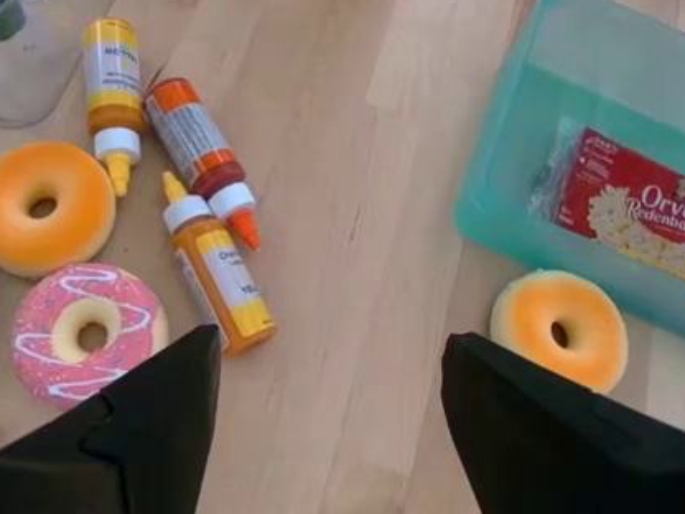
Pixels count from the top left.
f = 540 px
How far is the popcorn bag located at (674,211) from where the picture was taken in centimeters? 40.5 cm
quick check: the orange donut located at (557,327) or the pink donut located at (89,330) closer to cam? The pink donut
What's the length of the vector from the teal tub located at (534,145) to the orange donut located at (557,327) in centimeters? 13.9 cm
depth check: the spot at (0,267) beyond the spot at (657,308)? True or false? False
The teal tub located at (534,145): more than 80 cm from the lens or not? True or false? False
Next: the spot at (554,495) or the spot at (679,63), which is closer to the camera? The spot at (554,495)
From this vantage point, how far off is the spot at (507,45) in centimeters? 44.3 cm
